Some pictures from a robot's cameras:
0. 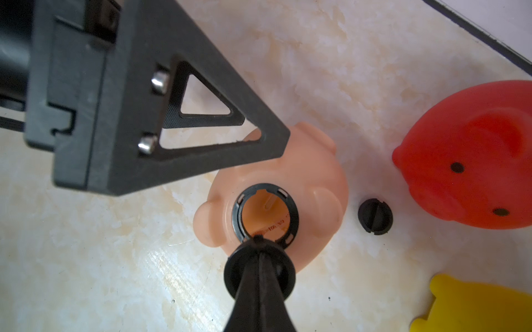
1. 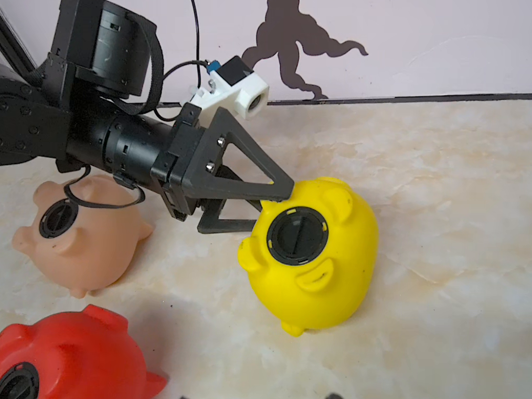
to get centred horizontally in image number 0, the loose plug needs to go left.
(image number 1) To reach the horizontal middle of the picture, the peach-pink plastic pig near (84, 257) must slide right.
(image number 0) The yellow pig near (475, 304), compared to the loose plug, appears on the right side in the image.
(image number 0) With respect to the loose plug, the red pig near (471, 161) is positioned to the right in the frame.
